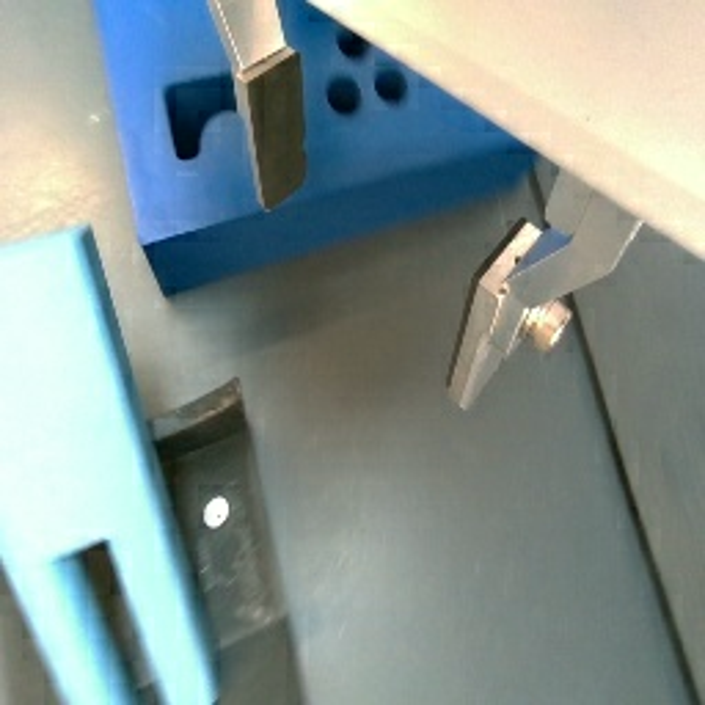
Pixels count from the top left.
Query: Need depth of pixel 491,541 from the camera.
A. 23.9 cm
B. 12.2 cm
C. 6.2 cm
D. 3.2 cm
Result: A
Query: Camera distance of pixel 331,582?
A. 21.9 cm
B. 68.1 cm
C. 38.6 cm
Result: A
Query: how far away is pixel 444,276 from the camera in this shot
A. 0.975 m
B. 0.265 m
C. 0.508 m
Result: B
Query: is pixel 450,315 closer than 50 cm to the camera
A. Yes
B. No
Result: A
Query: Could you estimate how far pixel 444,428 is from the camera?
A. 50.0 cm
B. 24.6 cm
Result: B
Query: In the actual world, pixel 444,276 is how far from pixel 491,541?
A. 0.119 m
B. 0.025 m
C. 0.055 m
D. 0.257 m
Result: A
